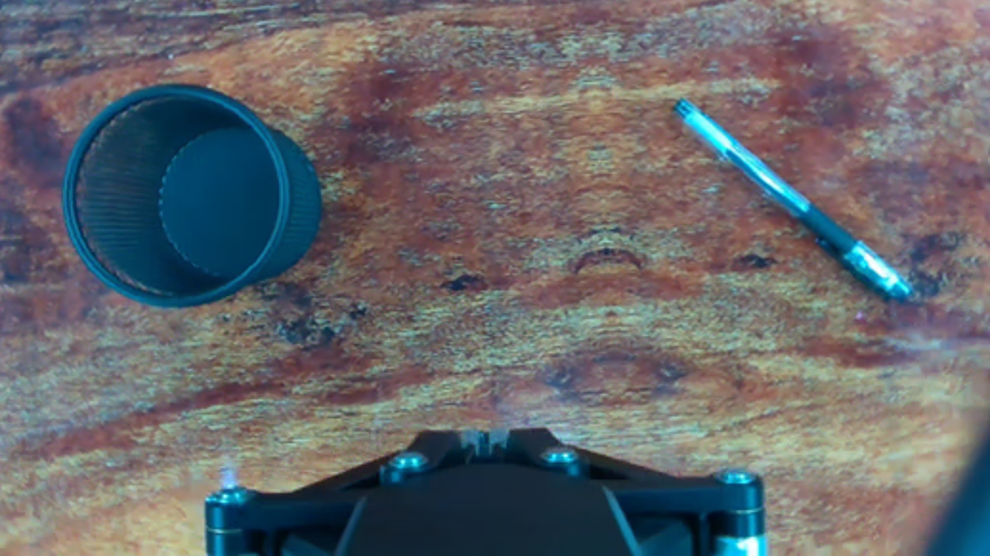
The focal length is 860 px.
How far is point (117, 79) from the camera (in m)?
0.449
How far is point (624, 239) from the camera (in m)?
0.449
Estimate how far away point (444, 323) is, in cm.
44.9
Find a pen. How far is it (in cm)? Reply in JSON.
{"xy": [862, 262], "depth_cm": 43.9}
